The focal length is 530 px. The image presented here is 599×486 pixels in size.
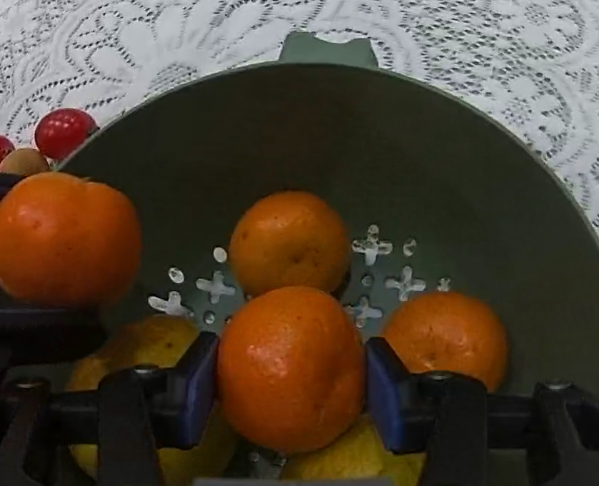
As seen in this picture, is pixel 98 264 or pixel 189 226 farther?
pixel 189 226

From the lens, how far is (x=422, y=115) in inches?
6.37

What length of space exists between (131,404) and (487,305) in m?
0.13

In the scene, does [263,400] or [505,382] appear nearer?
[263,400]

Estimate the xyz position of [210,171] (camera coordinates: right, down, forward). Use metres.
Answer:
(-0.033, -0.027, 0.197)

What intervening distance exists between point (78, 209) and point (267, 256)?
7.9 centimetres

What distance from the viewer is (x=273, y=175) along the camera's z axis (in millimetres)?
201

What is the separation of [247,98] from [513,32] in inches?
6.70

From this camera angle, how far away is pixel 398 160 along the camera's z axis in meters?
0.18

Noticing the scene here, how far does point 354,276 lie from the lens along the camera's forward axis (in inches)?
8.75

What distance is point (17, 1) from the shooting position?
1.148 feet

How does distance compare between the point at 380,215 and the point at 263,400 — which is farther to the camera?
the point at 380,215

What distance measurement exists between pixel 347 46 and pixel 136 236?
90 mm

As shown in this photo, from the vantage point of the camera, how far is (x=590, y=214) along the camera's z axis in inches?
8.43

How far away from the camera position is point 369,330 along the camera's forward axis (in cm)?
21.3

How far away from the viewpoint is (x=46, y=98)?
29.7 centimetres

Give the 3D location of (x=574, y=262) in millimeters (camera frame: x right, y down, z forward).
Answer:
(77, 6, 136)

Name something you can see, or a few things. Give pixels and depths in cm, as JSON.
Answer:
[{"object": "dark green perforated bowl", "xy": [537, 198], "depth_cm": 14.4}]
